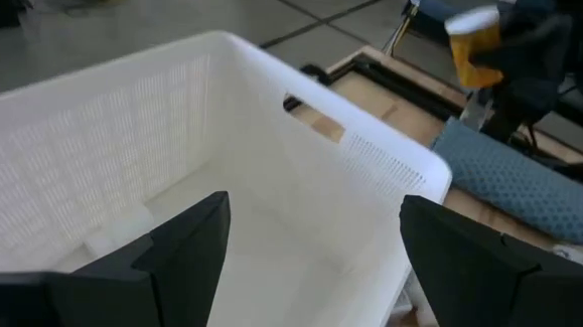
**Question:** How far must the arm move sideways so the gripper is aligned with the white bin near <158, 129> (inches)? Don't use digits.
**Answer:** six inches to the left

**Question:** What's the remaining forward stroke to the white bin near <158, 129> (inches)? Don't use digits.
**Answer:** ten inches

